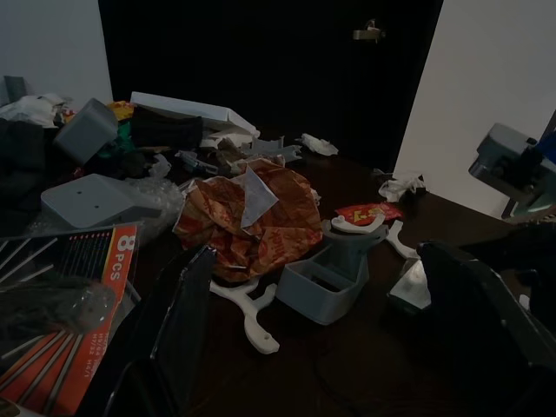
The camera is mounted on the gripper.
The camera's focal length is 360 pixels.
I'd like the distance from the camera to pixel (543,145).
21.6 centimeters

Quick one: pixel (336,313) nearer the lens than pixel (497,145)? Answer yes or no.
no

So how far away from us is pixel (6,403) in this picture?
17.3 centimeters

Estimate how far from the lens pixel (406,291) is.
29.0 centimeters

